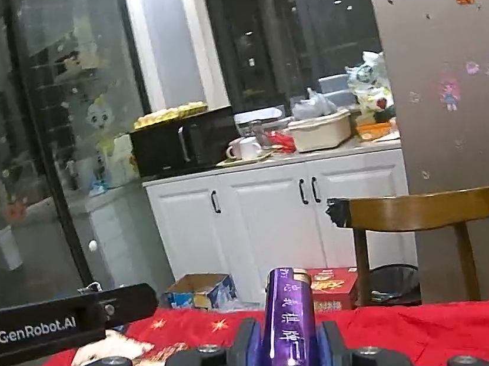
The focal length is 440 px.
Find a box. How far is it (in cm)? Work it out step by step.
Location: (206, 289)
Opposite edges: (165, 292), (236, 292)
Span in pixels = 236 - 165 = 71 px
Actual span ≈ 37.5 cm
Depth = focal length * actual span / span in pixels = 440 * 37.5 / 71 = 232.4 cm
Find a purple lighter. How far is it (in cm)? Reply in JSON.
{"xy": [288, 348], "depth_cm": 11.8}
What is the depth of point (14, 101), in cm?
163.3
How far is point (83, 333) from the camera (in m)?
0.143
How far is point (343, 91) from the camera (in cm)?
197.0
